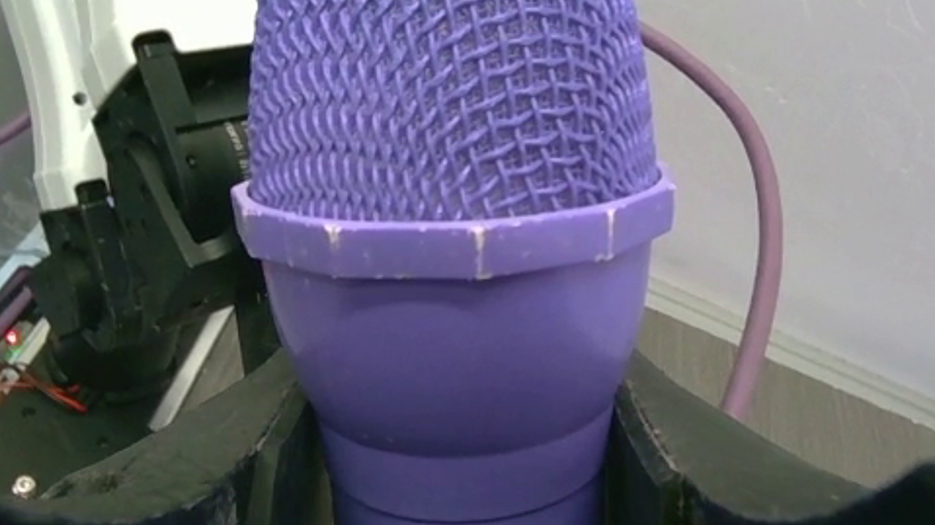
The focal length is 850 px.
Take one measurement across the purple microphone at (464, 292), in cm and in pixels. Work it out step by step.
True span ≈ 4.0 cm
Opposite edges: (270, 292), (645, 292)
Span in the image = 645 − 270 = 375 px
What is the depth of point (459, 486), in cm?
9.1
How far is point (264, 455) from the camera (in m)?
0.087
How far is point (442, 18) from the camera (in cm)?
8.0
